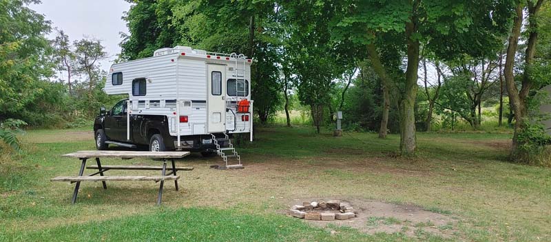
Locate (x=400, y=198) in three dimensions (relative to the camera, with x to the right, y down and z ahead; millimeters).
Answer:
(1998, 1244, 6977)

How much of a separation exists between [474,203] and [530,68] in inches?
280

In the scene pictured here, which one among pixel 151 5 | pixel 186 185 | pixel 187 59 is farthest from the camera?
pixel 151 5

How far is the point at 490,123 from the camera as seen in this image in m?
29.5

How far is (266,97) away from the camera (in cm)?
1831

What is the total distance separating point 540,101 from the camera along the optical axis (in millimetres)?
11961

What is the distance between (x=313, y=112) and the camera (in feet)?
79.7

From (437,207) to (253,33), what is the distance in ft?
34.3

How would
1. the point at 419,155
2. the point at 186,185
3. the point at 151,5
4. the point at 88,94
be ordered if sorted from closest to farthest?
1. the point at 186,185
2. the point at 419,155
3. the point at 151,5
4. the point at 88,94

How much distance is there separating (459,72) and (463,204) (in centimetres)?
2252

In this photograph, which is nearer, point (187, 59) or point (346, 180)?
point (346, 180)

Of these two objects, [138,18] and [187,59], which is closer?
[187,59]

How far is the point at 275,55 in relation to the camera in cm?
1680

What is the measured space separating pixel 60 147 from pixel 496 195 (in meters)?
12.7

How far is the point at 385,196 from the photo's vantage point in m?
7.20

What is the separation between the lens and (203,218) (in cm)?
540

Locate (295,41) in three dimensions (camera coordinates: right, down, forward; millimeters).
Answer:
(725, -2924, 16109)

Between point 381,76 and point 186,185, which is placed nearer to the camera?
point 186,185

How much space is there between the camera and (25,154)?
36.8 ft

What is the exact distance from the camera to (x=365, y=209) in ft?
20.3

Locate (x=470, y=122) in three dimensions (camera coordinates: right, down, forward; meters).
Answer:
(12.21, 0.09, 27.39)

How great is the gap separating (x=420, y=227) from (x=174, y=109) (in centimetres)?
673

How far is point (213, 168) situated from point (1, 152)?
516cm
